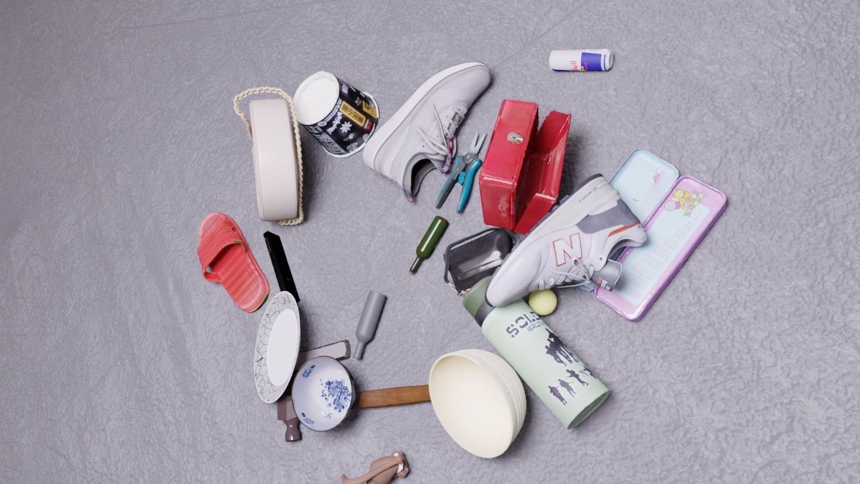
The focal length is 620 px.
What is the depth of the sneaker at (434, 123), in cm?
103.5
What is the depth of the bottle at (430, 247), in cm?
101.1
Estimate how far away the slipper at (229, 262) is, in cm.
119.4
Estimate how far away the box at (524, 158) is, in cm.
89.1
